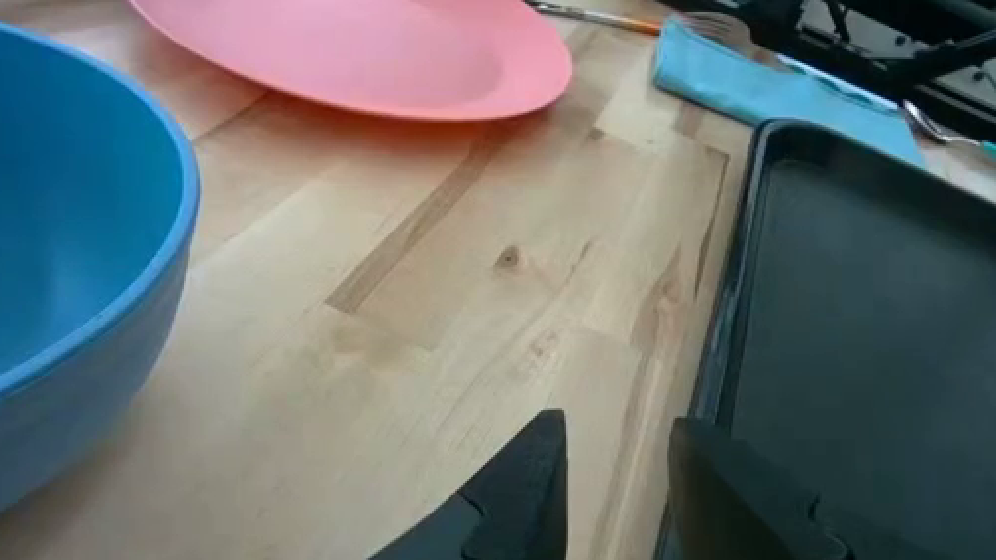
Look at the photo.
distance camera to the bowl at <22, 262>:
18.6cm
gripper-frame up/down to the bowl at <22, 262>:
Up 1.0cm
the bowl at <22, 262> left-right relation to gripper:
Left
